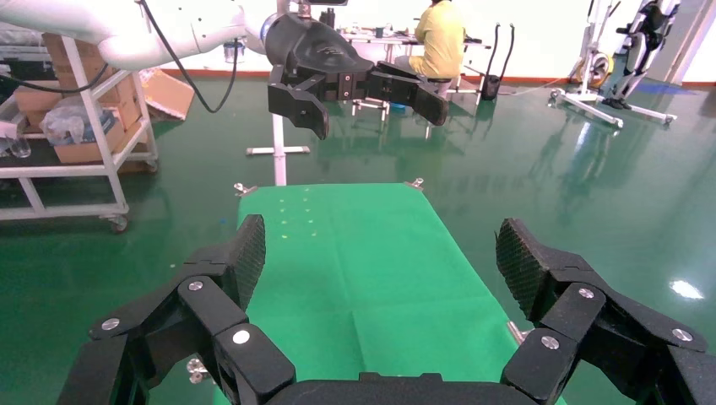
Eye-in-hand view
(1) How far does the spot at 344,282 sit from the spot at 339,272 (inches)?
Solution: around 1.3 in
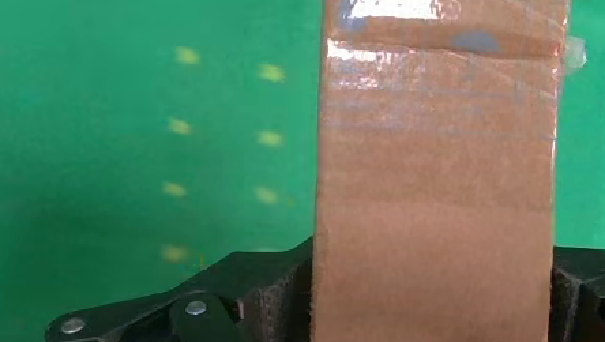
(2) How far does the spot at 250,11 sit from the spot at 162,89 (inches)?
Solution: around 3.8 in
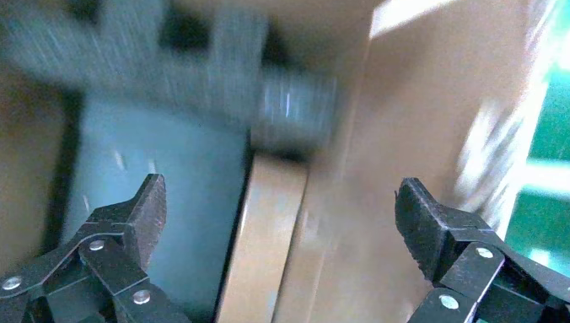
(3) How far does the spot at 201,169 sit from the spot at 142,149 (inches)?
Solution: around 2.7 in
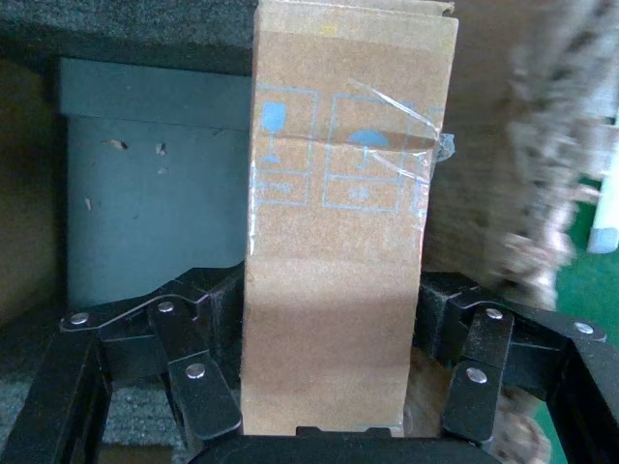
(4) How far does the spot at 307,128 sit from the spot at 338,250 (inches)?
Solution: around 1.4 in
